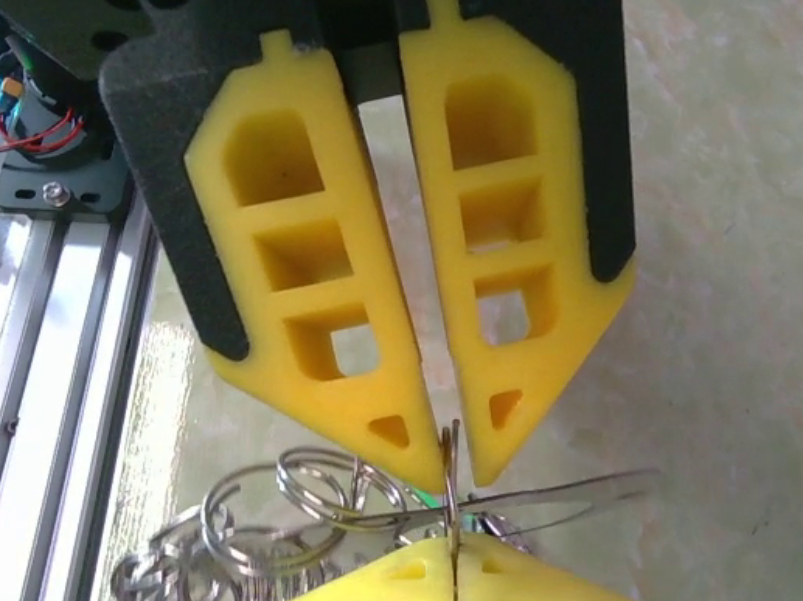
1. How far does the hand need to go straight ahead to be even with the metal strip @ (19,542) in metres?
0.144 m
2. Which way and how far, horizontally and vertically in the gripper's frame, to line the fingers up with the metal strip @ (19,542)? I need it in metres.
left: 0.201 m / down: 0.137 m
